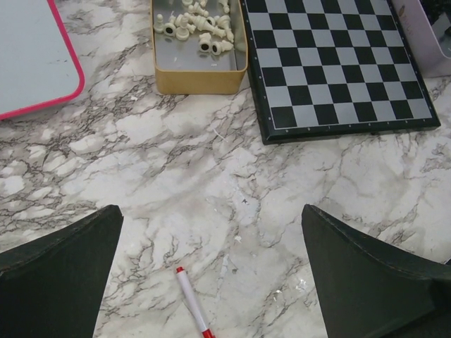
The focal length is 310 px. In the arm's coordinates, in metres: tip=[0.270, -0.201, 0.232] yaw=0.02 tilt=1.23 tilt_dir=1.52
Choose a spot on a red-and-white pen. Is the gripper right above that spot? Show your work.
Red-and-white pen: pixel (196, 311)
Going straight down, the gripper lands at: (183, 254)
Offset right in the picture ≈ 0.016 m
Offset up in the picture ≈ -0.060 m
Picture right, in the arm's axes = (cos(yaw), sin(yaw)) = (cos(0.02), sin(0.02)) = (1.000, 0.020)
Picture up, in the arm's axes = (-sin(yaw), cos(yaw)) = (-0.020, 1.000)
Move = offset right * picture right + offset up * picture up = 0.016 * (1.000, 0.020) + (-0.060) * (-0.020, 1.000) = (0.017, -0.060) m
New position = tip + move = (0.270, -0.201) + (0.017, -0.060) = (0.287, -0.261) m
Distance to move = sqrt(0.017^2 + (-0.060)^2) = 0.062 m
Lined up (within 0.02 m)? 0.062 >= 0.02, so no
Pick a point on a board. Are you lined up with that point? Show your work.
Board: pixel (337, 82)
Going straight down, the gripper lands at: (183, 254)
Offset right in the picture ≈ 0.212 m
Offset up in the picture ≈ 0.242 m
Picture right, in the arm's axes = (cos(yaw), sin(yaw)) = (cos(0.02), sin(0.02)) = (1.000, 0.020)
Picture up, in the arm's axes = (-sin(yaw), cos(yaw)) = (-0.020, 1.000)
Move = offset right * picture right + offset up * picture up = 0.212 * (1.000, 0.020) + 0.242 * (-0.020, 1.000) = (0.207, 0.246) m
New position = tip + move = (0.270, -0.201) + (0.207, 0.246) = (0.477, 0.045) m
Distance to move = sqrt(0.207^2 + 0.246^2) = 0.322 m
Lined up (within 0.02 m)? 0.322 >= 0.02, so no
